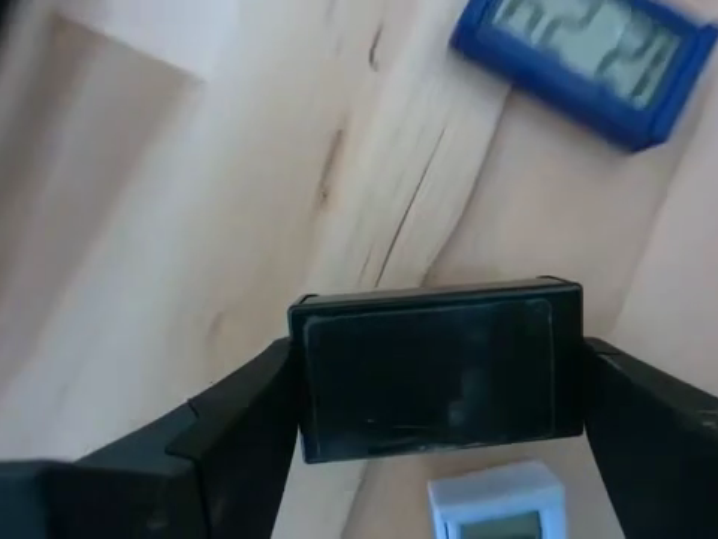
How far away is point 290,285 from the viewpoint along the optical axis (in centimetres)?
13.2

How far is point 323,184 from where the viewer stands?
0.131 m

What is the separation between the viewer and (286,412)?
89 millimetres

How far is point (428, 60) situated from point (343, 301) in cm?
7.4

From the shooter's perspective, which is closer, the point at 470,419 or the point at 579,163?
the point at 470,419

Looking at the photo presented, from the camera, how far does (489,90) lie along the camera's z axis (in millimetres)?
129

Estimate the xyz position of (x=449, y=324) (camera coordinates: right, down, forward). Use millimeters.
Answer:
(18, 11, 94)

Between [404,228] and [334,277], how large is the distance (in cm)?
2.3

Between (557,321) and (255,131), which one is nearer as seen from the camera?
(557,321)

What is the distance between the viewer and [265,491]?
0.081 metres

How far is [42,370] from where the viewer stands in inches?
5.28

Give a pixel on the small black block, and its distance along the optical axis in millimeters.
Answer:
[436, 367], 95 millimeters

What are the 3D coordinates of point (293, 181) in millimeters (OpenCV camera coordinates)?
(-17, -23, 131)

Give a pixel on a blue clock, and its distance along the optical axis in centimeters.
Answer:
(582, 60), 11.8 centimeters

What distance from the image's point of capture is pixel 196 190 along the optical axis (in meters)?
0.131

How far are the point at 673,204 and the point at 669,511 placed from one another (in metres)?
0.093

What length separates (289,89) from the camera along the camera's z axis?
0.130 m

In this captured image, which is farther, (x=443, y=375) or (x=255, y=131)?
(x=255, y=131)

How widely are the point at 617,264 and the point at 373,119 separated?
79mm
